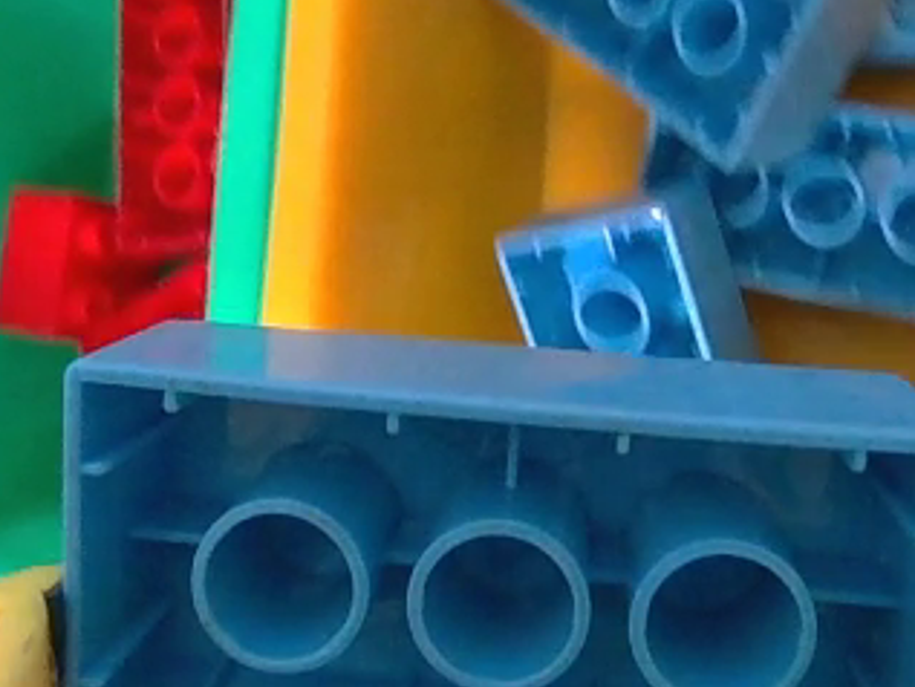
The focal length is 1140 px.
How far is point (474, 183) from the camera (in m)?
0.204
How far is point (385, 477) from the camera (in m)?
0.088
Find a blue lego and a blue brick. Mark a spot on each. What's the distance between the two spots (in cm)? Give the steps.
Blue lego: at (639, 598), depth ≈ 7.9 cm
Blue brick: at (902, 217), depth ≈ 18.3 cm
Difference in the image plane ≈ 6.1 cm
Depth difference = 18.3 - 7.9 = 10.4 cm
Total distance = √(difference in the image plane² + depth difference²) = √(6.1² + 10.4²) = 12.1 cm
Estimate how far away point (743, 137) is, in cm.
16.6
